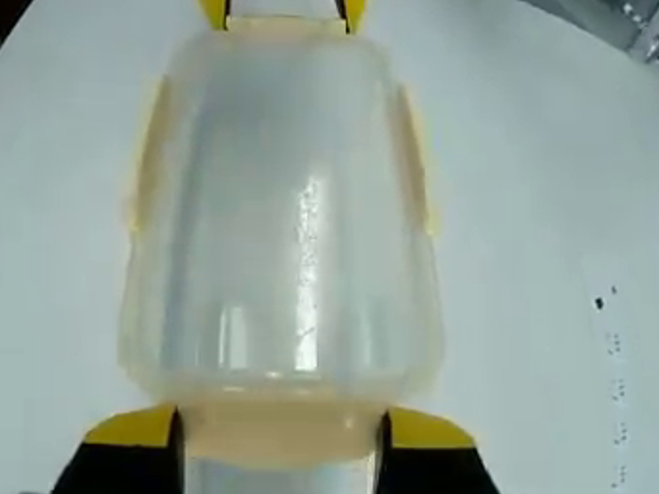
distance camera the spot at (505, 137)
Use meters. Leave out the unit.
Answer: 0.366
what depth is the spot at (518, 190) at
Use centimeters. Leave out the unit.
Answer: 34.2
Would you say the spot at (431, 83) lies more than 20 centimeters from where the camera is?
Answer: yes
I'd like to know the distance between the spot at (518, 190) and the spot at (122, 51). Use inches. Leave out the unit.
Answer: 15.1
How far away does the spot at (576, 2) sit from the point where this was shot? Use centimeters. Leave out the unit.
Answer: 82.0
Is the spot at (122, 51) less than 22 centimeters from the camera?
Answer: no
